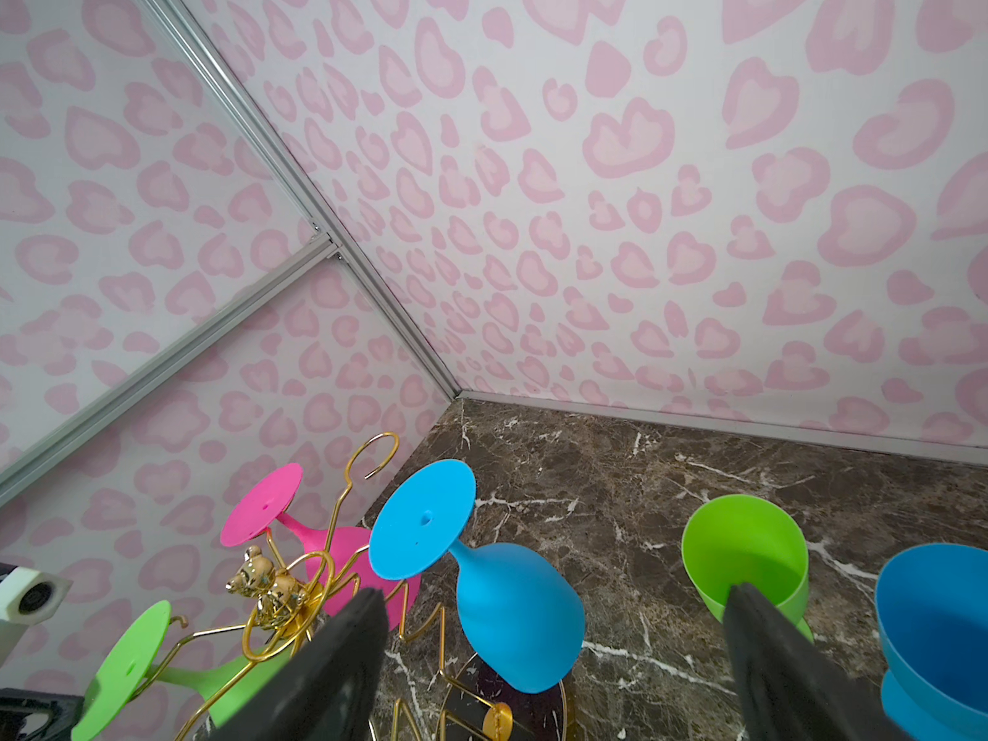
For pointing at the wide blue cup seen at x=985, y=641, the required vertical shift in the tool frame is down.
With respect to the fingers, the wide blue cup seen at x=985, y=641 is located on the right.
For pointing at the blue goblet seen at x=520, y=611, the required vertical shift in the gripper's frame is down.
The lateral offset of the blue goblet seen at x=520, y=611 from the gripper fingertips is 0.8 in to the left.
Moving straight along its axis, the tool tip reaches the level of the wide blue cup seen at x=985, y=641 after 3.8 in.
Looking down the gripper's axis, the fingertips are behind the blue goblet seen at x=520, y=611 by 5.0 in.
